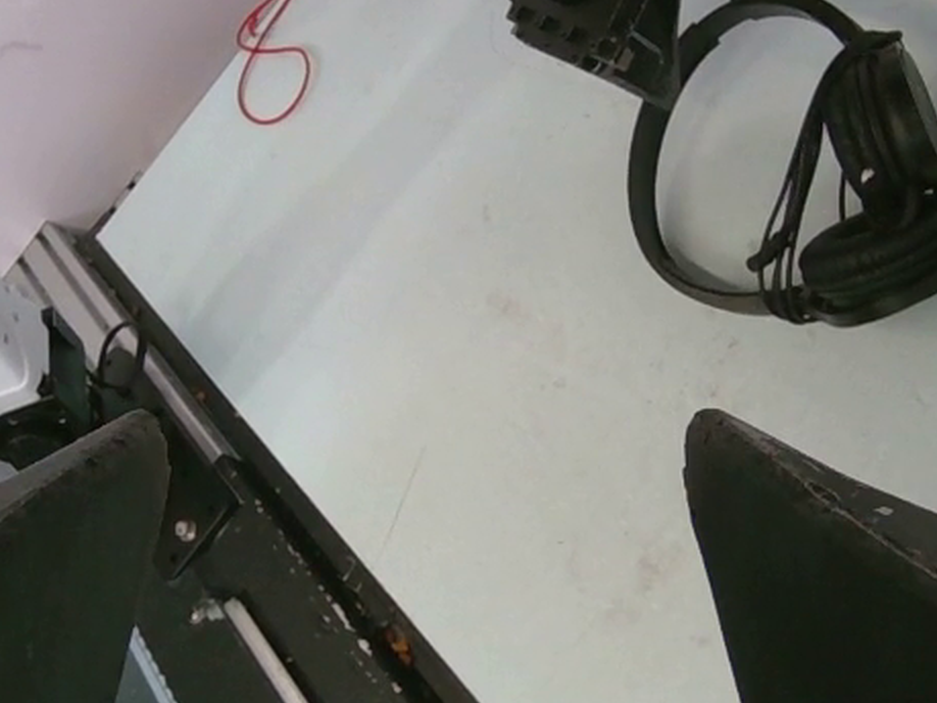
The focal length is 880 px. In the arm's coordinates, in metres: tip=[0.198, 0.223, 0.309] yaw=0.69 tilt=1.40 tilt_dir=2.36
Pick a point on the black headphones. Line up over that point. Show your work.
Black headphones: at (897, 252)
Spot straight below the gripper: (792, 641)
Gap right in the picture ≈ 0.081 m
Gap up in the picture ≈ 0.141 m
Picture right, in the arm's axes = (cos(yaw), sin(yaw)) = (cos(0.69), sin(0.69)) = (0.771, 0.637)
Picture up, in the arm's axes = (-sin(yaw), cos(yaw)) = (-0.637, 0.771)
Move = gap right · picture right + gap up · picture up = 0.081 · (0.771, 0.637) + 0.141 · (-0.637, 0.771) = (-0.027, 0.160) m
Target = tip + move = (0.198, 0.223) + (-0.027, 0.160) = (0.171, 0.383) m
Length of the move = √((-0.027)² + 0.160²) = 0.162 m
Lined up before moving (within 0.02 m)? 0.162 ≥ 0.02, so no
